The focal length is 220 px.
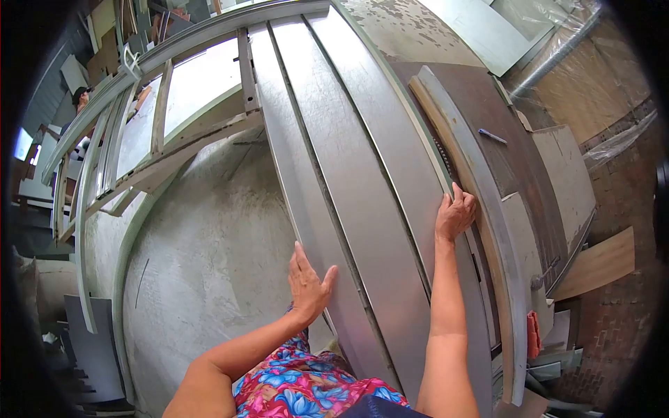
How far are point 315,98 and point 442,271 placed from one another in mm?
505

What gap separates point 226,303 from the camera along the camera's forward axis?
1.054 m

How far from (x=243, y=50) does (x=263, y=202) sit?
0.885 m

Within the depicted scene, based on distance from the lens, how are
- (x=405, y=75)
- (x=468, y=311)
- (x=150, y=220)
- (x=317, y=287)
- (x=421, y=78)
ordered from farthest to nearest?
(x=150, y=220), (x=405, y=75), (x=421, y=78), (x=468, y=311), (x=317, y=287)

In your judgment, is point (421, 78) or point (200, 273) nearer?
point (421, 78)

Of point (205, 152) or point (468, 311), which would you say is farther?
point (205, 152)

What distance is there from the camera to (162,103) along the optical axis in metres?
0.473

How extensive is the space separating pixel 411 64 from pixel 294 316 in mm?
767

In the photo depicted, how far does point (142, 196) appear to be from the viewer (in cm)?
93.5

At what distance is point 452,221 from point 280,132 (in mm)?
442

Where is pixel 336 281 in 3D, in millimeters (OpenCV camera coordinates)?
(-10, 146, 426)

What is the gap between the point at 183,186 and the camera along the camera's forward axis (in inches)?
45.11

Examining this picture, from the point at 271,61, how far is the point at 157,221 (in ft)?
4.110

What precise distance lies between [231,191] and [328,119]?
3.235 feet

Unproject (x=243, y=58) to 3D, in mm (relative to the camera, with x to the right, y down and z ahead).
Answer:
(-310, -480, 507)

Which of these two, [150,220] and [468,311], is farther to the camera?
[150,220]

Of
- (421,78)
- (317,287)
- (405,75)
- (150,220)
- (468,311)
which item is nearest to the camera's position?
(317,287)

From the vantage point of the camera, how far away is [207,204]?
1.173 metres

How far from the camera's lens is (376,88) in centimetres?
52.9

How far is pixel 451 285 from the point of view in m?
0.366

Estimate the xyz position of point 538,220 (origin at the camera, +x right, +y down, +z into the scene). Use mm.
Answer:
(713, 36, 533)

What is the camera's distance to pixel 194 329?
942 mm

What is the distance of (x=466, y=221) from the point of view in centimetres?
42.4
